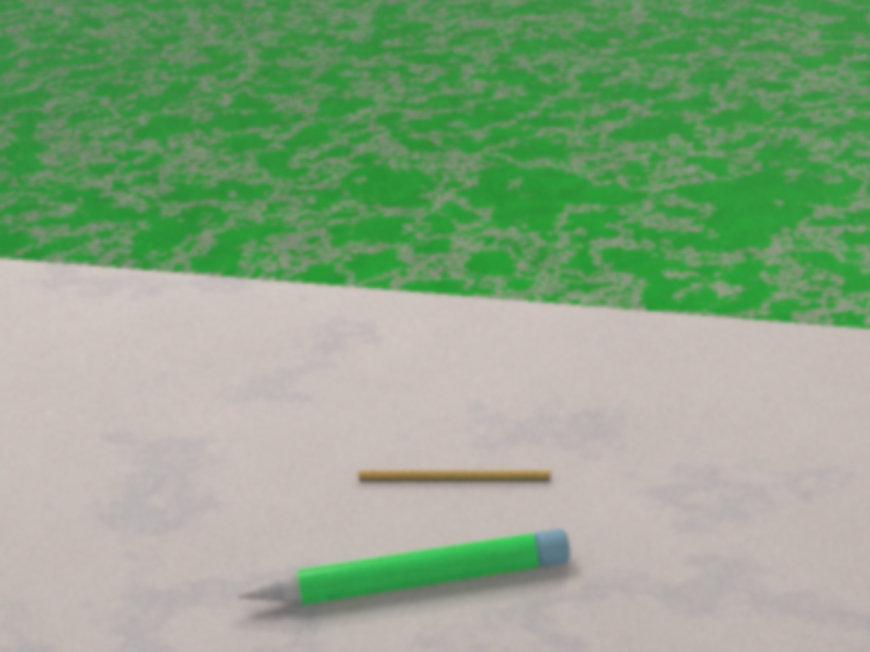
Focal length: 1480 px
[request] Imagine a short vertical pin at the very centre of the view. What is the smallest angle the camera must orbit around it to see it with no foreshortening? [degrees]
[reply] 26
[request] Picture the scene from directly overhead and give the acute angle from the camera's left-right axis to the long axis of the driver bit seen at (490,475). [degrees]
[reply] 9
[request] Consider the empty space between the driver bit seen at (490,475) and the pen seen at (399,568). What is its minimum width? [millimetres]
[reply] 37
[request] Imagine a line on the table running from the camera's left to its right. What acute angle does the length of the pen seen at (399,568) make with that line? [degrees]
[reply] 8
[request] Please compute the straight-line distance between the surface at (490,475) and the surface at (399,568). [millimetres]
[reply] 60
